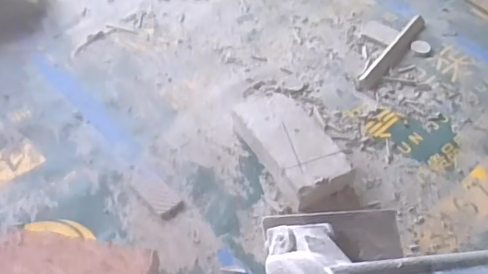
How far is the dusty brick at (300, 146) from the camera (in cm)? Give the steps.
Endpoints: (251, 96), (328, 197)
Physical size ~ 20.7 cm
Apparent size = sqrt((328 - 251)**2 + (197 - 96)**2) = 127 px
Focal length ~ 520 px
Distance from the camera = focal length * physical size / apparent size = 520 * 20.7 / 127 = 84.8 cm
